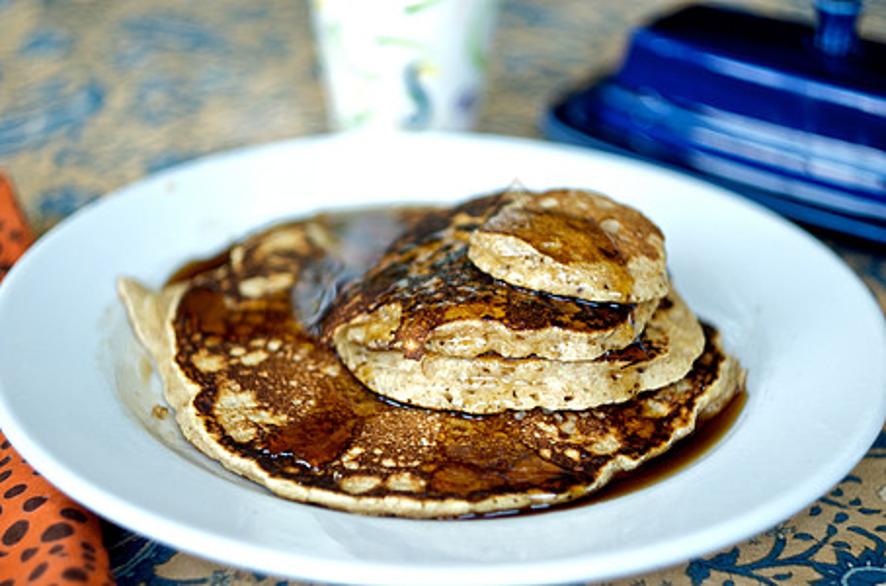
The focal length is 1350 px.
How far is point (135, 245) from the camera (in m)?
0.485
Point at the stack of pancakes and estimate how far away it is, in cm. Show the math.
Location: (436, 354)
Edge pixels: (155, 360), (734, 360)
Size in the image = 734 - 155 = 579 px
True size ~ 17.3 cm
Distance from the camera = focal length * true size / size in the image = 1350 * 17.3 / 579 = 40.3 cm
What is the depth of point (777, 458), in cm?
36.5
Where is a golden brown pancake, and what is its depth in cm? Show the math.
Location: (360, 430)
Edge pixels: (143, 342), (664, 448)
Size in the image = sqrt((664 - 143)**2 + (448 - 342)**2) = 532 px
True size ~ 15.7 cm
Distance from the camera = focal length * true size / size in the image = 1350 * 15.7 / 532 = 39.8 cm
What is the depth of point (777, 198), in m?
0.512
